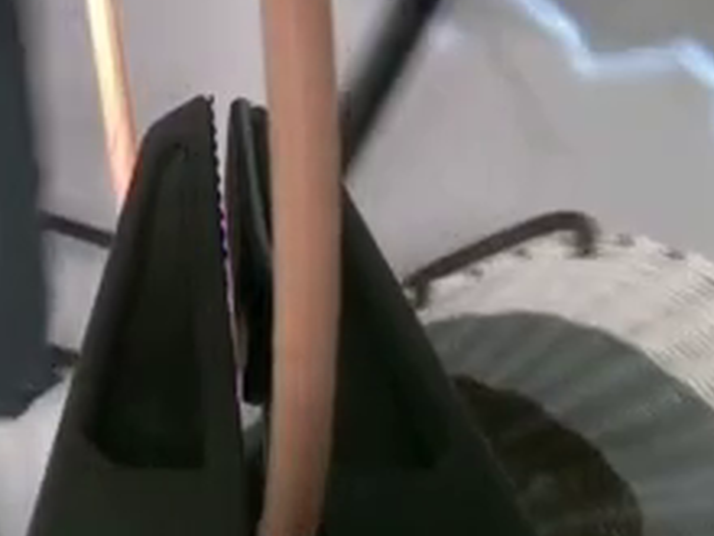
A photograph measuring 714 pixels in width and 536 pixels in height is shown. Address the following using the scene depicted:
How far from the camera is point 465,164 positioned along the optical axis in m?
1.334

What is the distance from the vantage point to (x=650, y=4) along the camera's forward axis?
137.1 centimetres

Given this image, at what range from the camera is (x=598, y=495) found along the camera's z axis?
106.2 centimetres

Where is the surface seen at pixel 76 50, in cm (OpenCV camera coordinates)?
(-33.9, -26.4, 122.2)

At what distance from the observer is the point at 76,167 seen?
1176 mm

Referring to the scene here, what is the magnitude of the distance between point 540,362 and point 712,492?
0.170 m

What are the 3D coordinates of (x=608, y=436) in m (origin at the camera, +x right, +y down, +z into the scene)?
(0.216, 0.147, 1.017)

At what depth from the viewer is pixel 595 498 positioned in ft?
3.484

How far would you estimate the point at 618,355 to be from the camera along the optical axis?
924 millimetres

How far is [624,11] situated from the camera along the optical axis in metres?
1.392

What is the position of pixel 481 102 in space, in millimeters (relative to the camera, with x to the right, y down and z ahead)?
(152, -212, 1368)

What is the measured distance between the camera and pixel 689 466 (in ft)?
3.188

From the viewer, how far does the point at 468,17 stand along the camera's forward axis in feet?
4.587
